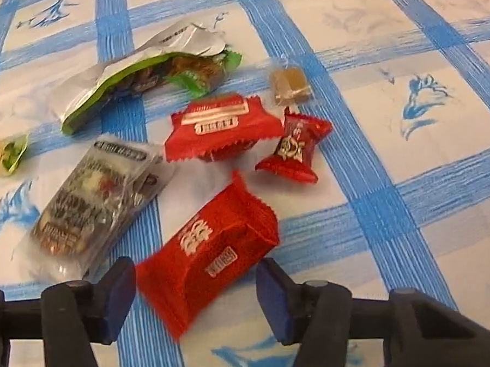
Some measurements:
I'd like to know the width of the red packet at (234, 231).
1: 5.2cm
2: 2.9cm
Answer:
2: 2.9cm
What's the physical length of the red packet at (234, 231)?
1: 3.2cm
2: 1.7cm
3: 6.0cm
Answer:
3: 6.0cm
